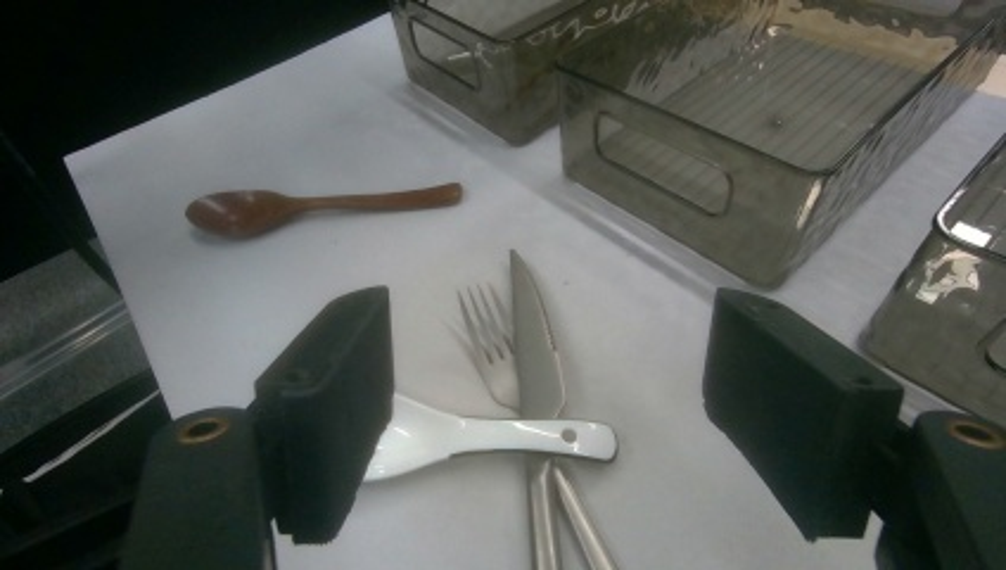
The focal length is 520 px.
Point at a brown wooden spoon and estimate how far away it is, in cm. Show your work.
Location: (309, 207)
Endpoints: (186, 216), (442, 208)
Size in the image = sqrt((442 - 186)**2 + (216 - 208)**2) = 256 px
True size ~ 17.1 cm
Depth = focal length * true size / size in the image = 520 * 17.1 / 256 = 34.7 cm
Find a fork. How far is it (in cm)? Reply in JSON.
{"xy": [494, 345], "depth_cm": 26.2}
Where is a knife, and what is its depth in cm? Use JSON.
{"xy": [537, 350], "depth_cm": 24.3}
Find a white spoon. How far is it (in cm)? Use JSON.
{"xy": [475, 435], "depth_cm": 21.6}
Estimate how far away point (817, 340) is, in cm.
7.7
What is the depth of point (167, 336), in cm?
29.6
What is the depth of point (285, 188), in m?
0.369
